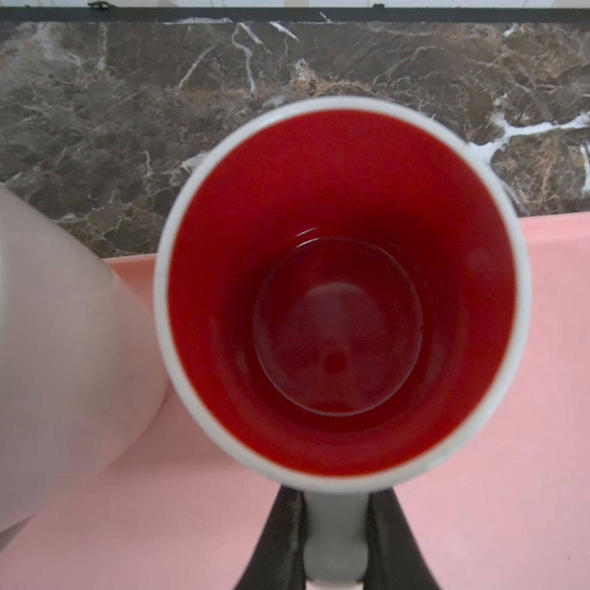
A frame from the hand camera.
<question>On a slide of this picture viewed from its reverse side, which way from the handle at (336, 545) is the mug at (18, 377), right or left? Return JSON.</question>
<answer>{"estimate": "right"}</answer>
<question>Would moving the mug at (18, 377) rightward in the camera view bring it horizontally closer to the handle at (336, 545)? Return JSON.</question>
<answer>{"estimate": "yes"}</answer>
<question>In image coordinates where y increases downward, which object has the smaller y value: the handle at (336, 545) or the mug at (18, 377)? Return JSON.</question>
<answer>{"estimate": "the mug"}</answer>
